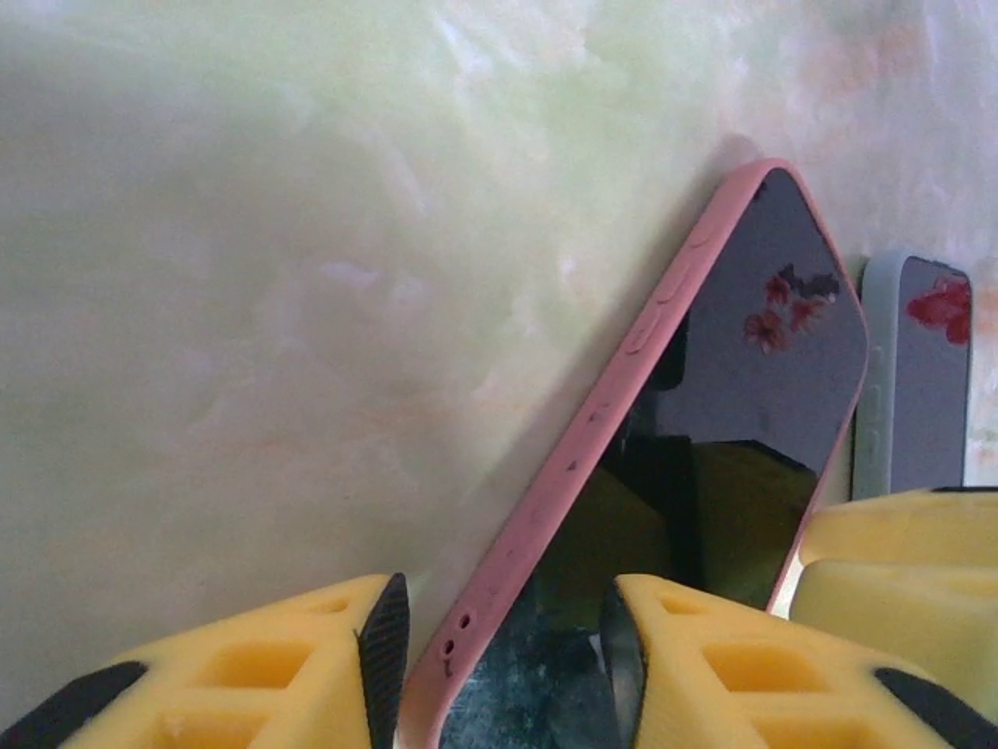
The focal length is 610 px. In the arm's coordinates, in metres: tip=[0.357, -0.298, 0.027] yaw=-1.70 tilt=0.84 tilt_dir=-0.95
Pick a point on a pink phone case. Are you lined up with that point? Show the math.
Pink phone case: at (462, 638)
Going straight down, the gripper lands at: (462, 549)
Gap right in the image ~ -0.002 m
Gap up in the image ~ -0.013 m
Image right, in the arm's axes = (cos(yaw), sin(yaw)) = (cos(-1.70), sin(-1.70)) = (-0.129, -0.992)
Image up, in the arm's axes = (-sin(yaw), cos(yaw)) = (0.992, -0.129)
Move = gap right * image right + gap up * image up = -0.002 * (-0.129, -0.992) + (-0.013) * (0.992, -0.129) = (-0.013, 0.004) m
New position = tip + move = (0.357, -0.298) + (-0.013, 0.004) = (0.344, -0.294) m
Distance to move = sqrt((-0.013)**2 + 0.004**2) = 0.014 m
Lined up (within 0.02 m)? 0.014 < 0.02, so yes
